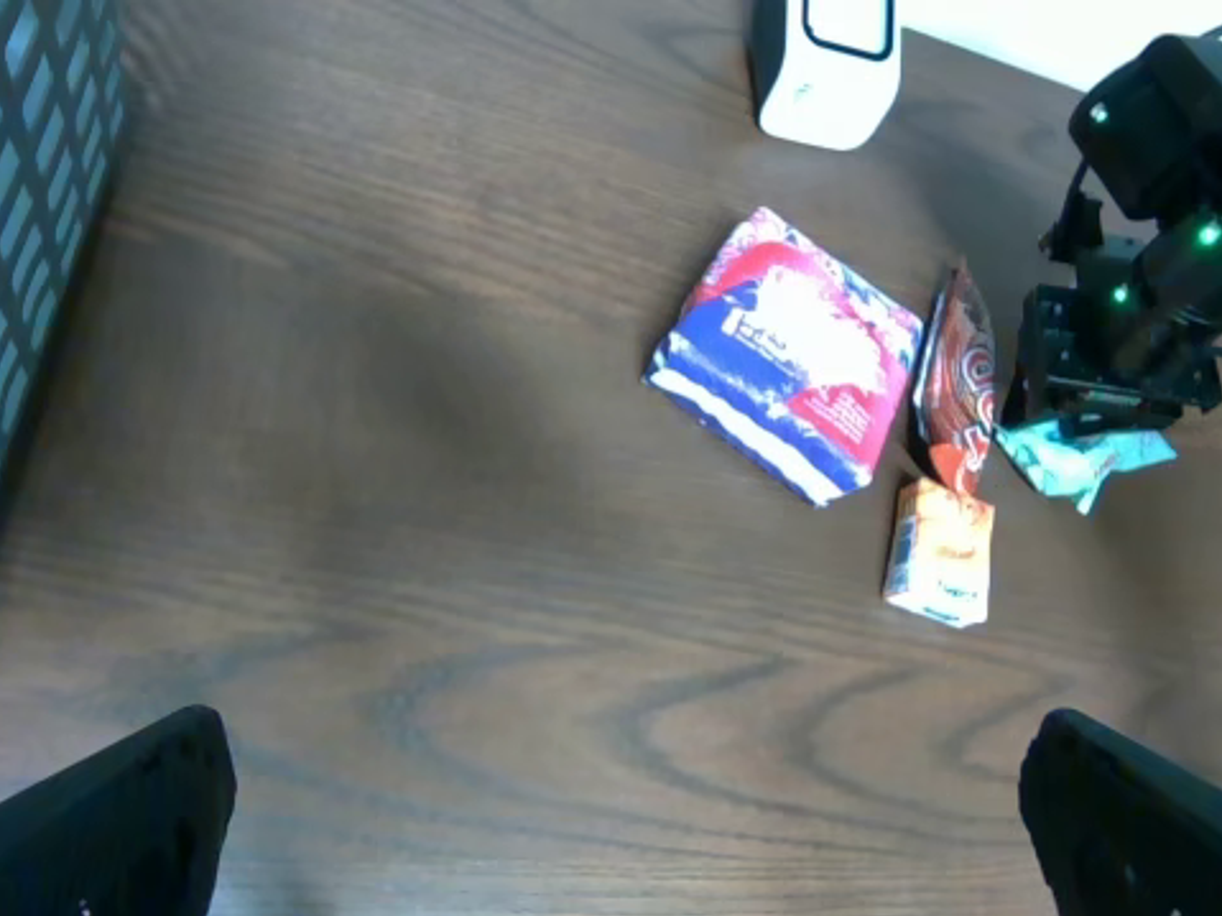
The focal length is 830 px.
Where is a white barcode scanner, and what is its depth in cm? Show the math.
Location: (827, 42)
Edge pixels: (753, 75), (899, 75)
Size in pixels = 899 − 753 = 146 px
Real size ≈ 9.5 cm
Depth = focal length × real size ÷ size in pixels = 830 × 9.5 ÷ 146 = 54.0 cm
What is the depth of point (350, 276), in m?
0.43
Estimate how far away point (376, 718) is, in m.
0.37
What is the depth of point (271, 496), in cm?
38.2
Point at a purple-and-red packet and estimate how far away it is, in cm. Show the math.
Location: (787, 348)
Edge pixels: (696, 287), (888, 427)
Size in pixels = √((888 − 696)² + (427 − 287)²) = 238 px
Real size ≈ 13.7 cm
Depth = focal length × real size ÷ size in pixels = 830 × 13.7 ÷ 238 = 47.8 cm
